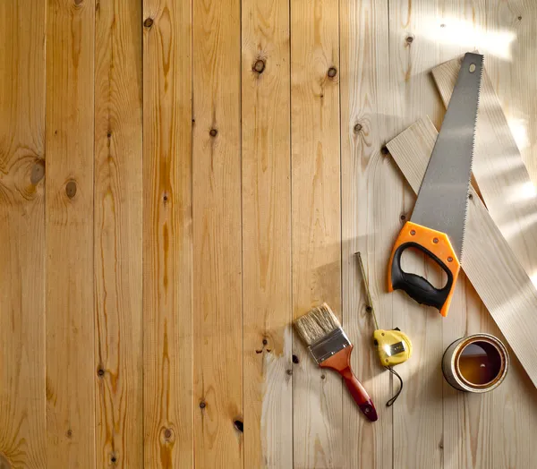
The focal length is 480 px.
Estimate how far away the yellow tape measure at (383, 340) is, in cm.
109.4
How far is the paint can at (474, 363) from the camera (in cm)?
104.2
